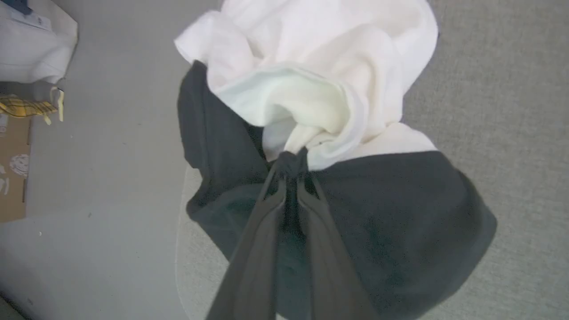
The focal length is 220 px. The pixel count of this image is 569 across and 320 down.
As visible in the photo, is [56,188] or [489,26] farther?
[56,188]

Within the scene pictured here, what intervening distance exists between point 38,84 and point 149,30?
682 millimetres

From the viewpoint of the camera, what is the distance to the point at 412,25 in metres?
0.144

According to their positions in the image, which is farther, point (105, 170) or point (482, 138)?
point (105, 170)

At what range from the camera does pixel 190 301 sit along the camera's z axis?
0.788ft

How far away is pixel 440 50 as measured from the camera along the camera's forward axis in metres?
0.152

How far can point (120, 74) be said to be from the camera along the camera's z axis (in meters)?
0.779

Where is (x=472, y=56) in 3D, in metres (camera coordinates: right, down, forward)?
(0.132, -0.066, 0.145)

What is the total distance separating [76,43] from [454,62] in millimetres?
1259

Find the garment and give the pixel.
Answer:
(325,58)

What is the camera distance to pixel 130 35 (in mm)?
762

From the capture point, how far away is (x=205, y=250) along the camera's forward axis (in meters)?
0.230

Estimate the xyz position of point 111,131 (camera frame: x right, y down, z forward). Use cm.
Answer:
(-63.2, -7.6, 79.8)

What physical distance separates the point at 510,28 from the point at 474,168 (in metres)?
0.098

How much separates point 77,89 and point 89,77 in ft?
0.297

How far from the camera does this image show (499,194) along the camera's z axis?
139mm

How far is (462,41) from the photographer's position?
0.147 m

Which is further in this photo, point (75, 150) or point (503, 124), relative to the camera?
point (75, 150)
